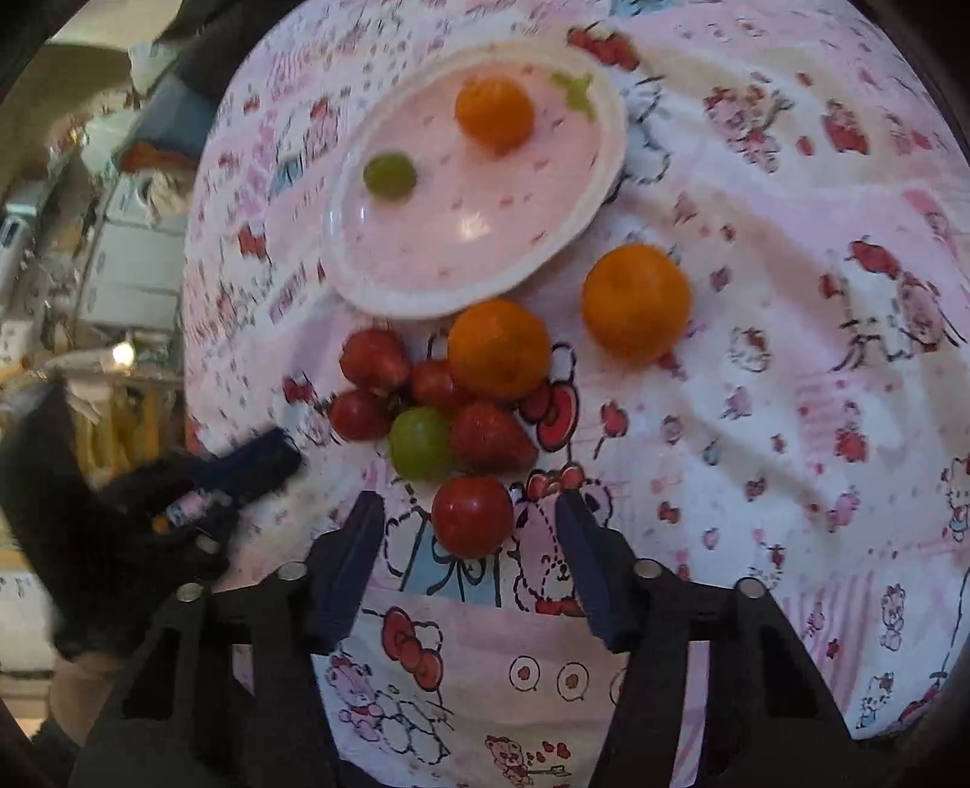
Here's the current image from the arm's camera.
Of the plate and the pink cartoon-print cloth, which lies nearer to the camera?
pink cartoon-print cloth
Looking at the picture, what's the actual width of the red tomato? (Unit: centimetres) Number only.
3.2
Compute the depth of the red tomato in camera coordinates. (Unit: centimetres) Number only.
13.4
